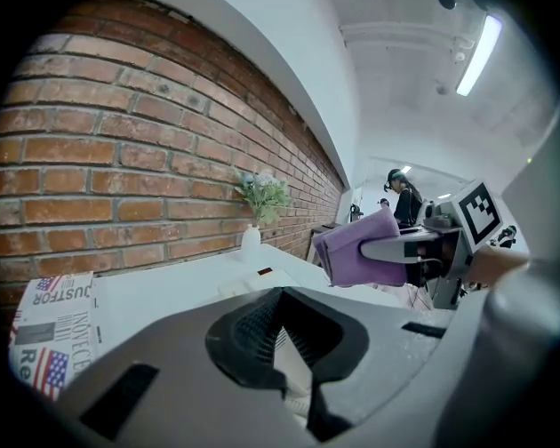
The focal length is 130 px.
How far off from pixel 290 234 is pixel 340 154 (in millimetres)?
806

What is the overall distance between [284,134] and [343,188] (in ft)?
6.83

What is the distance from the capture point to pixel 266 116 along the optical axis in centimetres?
45.6

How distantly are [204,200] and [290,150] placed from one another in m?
0.52

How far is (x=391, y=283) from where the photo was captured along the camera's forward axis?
15.5 centimetres

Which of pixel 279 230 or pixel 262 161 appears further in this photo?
pixel 279 230

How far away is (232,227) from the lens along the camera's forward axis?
482 millimetres

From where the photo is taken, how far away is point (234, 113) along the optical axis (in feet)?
1.14

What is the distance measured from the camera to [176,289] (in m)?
0.24

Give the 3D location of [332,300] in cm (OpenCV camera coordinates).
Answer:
(3.3, 4.8, 7.4)

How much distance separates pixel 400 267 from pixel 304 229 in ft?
3.18

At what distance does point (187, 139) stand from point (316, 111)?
57.4cm

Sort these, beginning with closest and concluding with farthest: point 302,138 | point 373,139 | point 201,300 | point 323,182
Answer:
point 201,300 → point 302,138 → point 323,182 → point 373,139

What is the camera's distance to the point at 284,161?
0.64 meters

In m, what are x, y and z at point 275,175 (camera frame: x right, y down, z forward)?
(-0.023, -0.230, 0.612)

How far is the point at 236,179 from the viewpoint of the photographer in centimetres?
44.1

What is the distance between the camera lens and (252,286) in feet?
0.76

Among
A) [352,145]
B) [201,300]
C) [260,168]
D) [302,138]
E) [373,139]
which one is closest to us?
[201,300]

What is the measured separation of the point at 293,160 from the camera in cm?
71.0

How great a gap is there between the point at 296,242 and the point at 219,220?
0.71m

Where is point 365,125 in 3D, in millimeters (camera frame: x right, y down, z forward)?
(1646, -1879, 1964)

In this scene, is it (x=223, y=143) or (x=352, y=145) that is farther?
(x=352, y=145)

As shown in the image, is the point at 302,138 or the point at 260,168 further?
the point at 302,138
